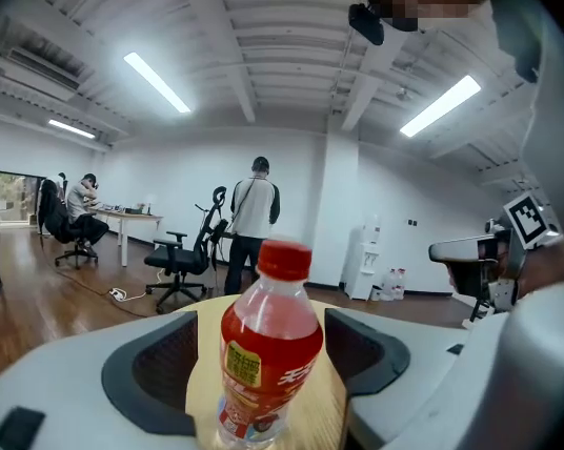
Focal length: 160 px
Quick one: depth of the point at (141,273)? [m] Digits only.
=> 1.589
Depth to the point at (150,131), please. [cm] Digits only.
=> 268.1
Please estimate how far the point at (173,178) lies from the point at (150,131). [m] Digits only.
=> 1.482
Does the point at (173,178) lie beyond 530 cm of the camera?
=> no
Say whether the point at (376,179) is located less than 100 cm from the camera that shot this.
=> no
